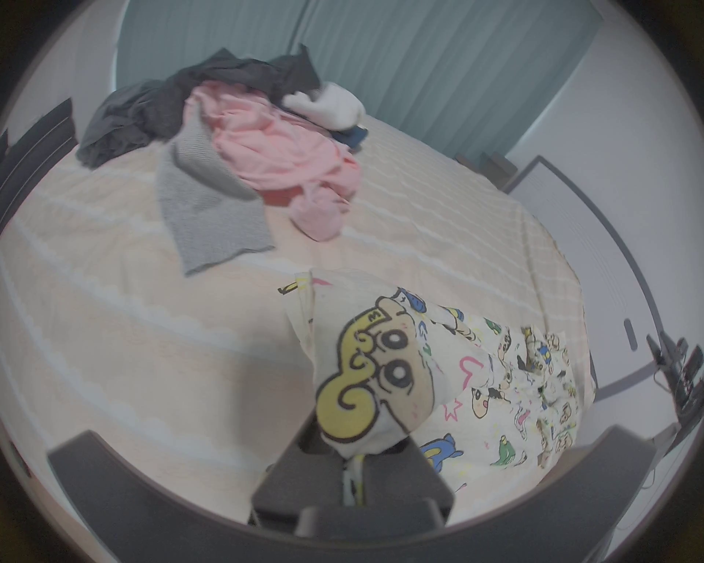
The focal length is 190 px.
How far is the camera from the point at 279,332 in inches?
5.48

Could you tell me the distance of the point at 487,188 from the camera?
2.666 ft

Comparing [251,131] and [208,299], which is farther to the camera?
[251,131]

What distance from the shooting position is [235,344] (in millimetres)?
121

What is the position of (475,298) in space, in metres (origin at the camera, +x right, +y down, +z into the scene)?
(0.194, 0.027, 0.264)

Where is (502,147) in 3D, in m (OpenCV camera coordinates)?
(1.295, -1.144, 1.133)

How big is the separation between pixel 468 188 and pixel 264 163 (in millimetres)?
833

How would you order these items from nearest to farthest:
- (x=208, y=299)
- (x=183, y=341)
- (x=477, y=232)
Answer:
(x=183, y=341), (x=208, y=299), (x=477, y=232)

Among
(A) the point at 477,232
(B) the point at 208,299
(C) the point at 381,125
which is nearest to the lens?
(B) the point at 208,299

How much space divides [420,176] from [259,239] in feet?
1.614

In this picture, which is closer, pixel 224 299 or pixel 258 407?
pixel 258 407

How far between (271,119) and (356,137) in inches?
9.20

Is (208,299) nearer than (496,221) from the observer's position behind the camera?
Yes

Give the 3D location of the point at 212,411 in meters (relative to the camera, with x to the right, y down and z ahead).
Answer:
(-0.092, 0.086, 0.092)

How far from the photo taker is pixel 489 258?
37.3 cm

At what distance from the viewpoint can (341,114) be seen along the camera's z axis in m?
0.257

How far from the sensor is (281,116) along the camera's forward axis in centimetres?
19.7

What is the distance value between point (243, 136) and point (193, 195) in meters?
0.077

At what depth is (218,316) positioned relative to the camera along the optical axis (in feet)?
0.413

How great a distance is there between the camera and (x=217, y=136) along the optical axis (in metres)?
0.135

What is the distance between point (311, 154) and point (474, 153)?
5.845 ft

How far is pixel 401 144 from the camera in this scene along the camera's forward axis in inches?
25.46

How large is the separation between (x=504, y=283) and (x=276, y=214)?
44.9 centimetres
